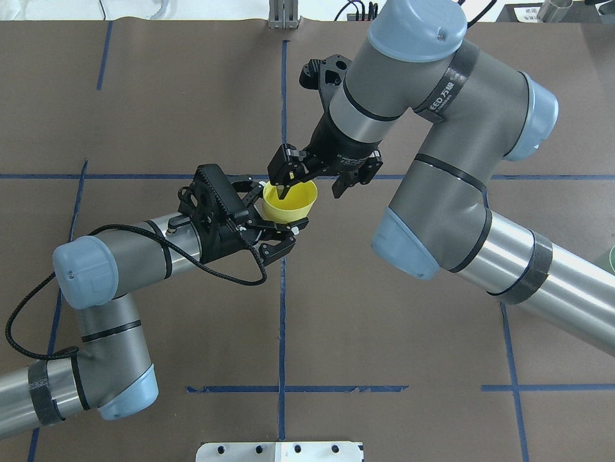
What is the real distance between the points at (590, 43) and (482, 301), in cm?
68.3
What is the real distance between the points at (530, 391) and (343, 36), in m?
0.81
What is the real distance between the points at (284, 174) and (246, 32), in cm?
59.6
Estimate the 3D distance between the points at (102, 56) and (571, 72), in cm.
104.1
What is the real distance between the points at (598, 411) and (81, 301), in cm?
81.5
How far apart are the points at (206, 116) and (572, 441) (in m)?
0.89
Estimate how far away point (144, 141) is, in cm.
92.6
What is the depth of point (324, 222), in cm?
86.3
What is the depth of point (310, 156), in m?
0.56
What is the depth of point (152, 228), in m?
0.52
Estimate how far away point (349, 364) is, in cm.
76.9
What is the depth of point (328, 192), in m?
0.89
